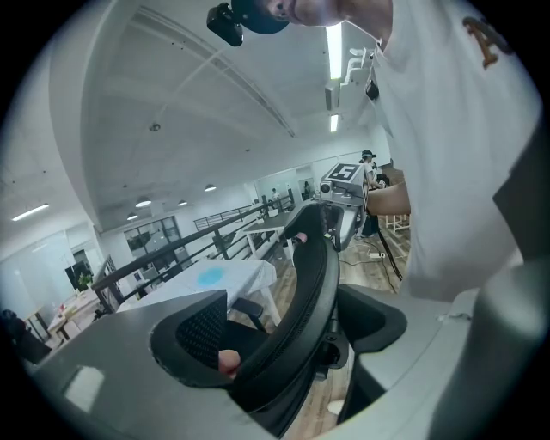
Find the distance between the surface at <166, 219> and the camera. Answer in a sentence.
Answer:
The estimated depth of the surface at <166, 219> from the camera is 18.5 feet.
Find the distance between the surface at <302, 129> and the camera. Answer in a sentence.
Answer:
The estimated depth of the surface at <302, 129> from the camera is 14.1 feet.
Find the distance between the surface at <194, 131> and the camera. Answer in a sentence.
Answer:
The estimated depth of the surface at <194, 131> from the camera is 9.1 feet.
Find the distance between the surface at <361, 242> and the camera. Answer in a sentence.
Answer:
The estimated depth of the surface at <361, 242> from the camera is 7.1 feet.
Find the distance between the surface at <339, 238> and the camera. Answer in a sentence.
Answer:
The estimated depth of the surface at <339, 238> from the camera is 0.6 feet.
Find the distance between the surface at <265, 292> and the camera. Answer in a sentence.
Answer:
The estimated depth of the surface at <265, 292> from the camera is 3.3 feet.
